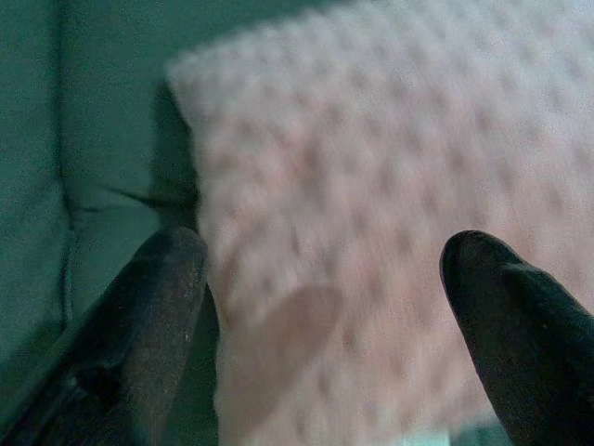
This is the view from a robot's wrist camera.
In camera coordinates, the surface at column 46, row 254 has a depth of 23.8 cm.
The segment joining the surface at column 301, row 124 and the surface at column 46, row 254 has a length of 18.5 cm.
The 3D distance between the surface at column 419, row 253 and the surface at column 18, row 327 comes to 21.1 cm.
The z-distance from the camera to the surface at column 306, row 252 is 15.4 cm.
